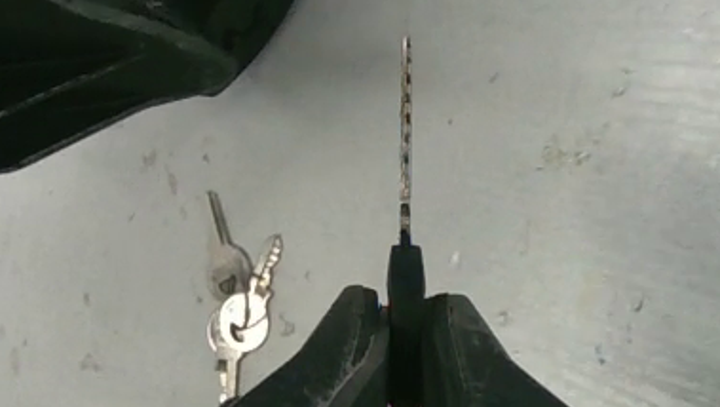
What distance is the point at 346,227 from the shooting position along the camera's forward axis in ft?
0.84

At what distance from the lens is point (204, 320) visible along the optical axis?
29.6 cm

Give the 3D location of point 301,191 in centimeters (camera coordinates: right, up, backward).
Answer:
(-1.8, 0.4, -26.8)

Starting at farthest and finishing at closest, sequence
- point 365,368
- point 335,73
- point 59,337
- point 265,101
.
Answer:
point 59,337 > point 265,101 > point 335,73 > point 365,368

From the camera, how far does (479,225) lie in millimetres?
224

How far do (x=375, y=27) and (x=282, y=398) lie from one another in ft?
0.57

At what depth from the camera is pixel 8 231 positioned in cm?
39.0

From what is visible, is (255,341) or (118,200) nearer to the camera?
(255,341)

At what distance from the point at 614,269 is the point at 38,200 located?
0.27 metres

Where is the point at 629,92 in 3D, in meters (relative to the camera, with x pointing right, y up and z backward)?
(0.066, 0.027, -0.197)

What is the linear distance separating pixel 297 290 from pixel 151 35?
0.09m

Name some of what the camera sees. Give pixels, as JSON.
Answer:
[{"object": "key", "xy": [403, 135]}]

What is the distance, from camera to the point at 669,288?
0.19 m

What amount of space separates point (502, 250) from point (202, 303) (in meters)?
0.12

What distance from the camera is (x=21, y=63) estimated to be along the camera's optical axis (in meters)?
0.21

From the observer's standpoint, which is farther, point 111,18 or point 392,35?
point 392,35

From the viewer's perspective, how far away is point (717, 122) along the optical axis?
18.3cm

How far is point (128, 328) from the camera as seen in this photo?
1.070 feet
